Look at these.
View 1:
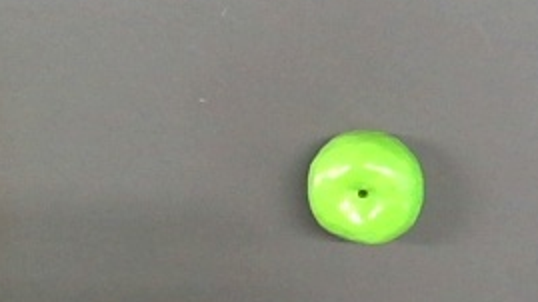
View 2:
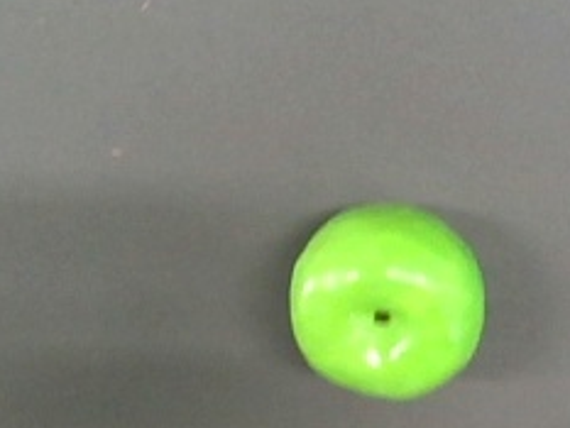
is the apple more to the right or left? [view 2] Right.
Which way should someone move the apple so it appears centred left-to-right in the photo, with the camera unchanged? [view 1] Left.
